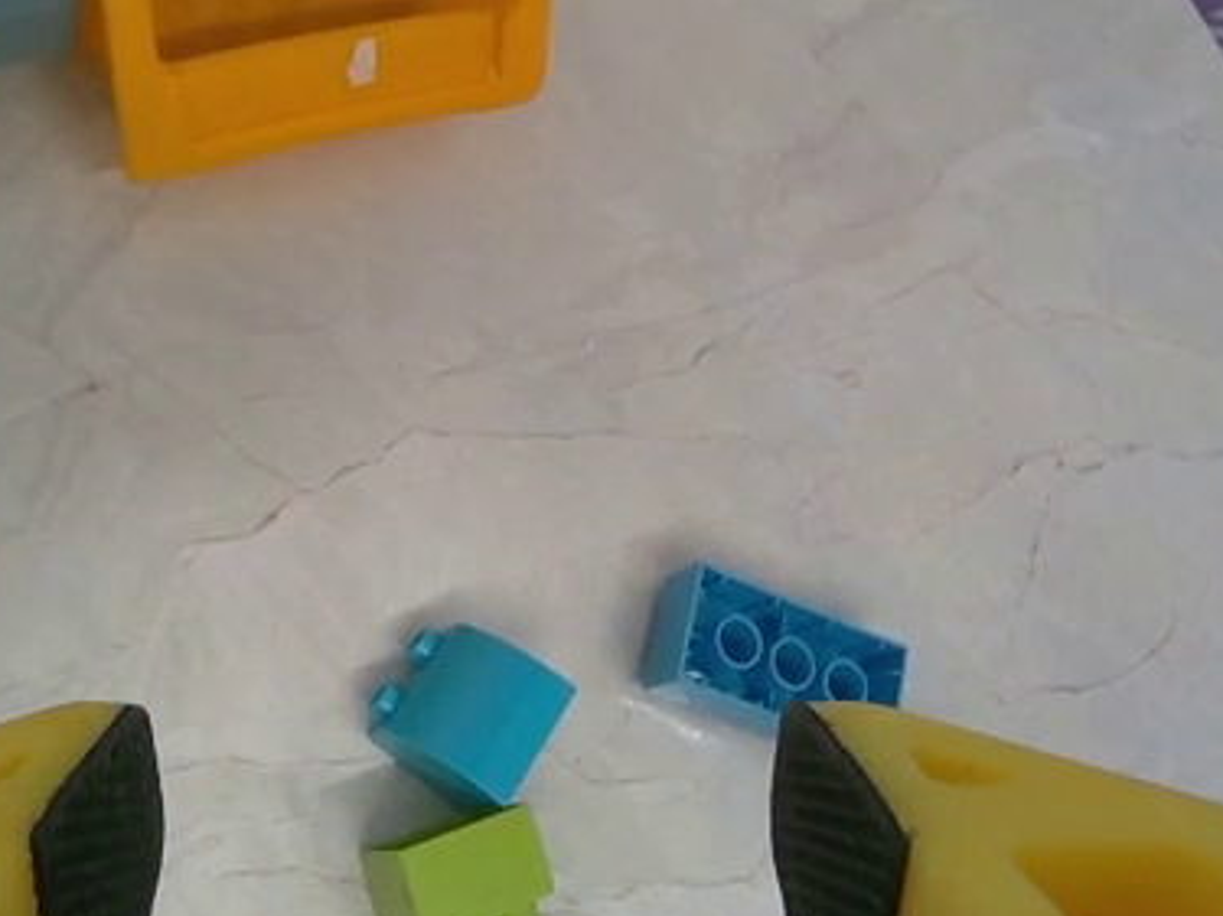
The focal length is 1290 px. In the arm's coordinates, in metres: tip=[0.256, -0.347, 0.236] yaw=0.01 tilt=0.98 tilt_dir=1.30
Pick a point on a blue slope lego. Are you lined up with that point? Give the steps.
Blue slope lego: at (477, 718)
Where the gripper would land if lowered straight down: (92, 881)
Gap right in the image ≈ 0.077 m
Gap up in the image ≈ 0.033 m
Image right, in the arm's axes = (cos(yaw), sin(yaw)) = (cos(0.01), sin(0.01)) = (1.000, 0.010)
Image up, in the arm's axes = (-sin(yaw), cos(yaw)) = (-0.010, 1.000)
Move = gap right × image right + gap up × image up = 0.077 × (1.000, 0.010) + 0.033 × (-0.010, 1.000) = (0.077, 0.034) m
Goal = tip + move = (0.256, -0.347) + (0.077, 0.034) = (0.333, -0.313) m
Distance to move = √(0.077² + 0.034²) = 0.084 m
Lined up (within 0.02 m)? 0.084 ≥ 0.02, so no
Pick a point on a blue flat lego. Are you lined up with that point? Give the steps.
Blue flat lego: at (774, 640)
Where the gripper would land if lowered straight down: (92, 881)
Gap right in the image ≈ 0.161 m
Gap up in the image ≈ 0.056 m
Image right, in the arm's axes = (cos(yaw), sin(yaw)) = (cos(0.01), sin(0.01)) = (1.000, 0.010)
Image up, in the arm's axes = (-sin(yaw), cos(yaw)) = (-0.010, 1.000)
Move = gap right × image right + gap up × image up = 0.161 × (1.000, 0.010) + 0.056 × (-0.010, 1.000) = (0.160, 0.058) m
Goal = tip + move = (0.256, -0.347) + (0.160, 0.058) = (0.416, -0.289) m
Distance to move = √(0.160² + 0.058²) = 0.170 m
Lined up (within 0.02 m)? 0.170 ≥ 0.02, so no
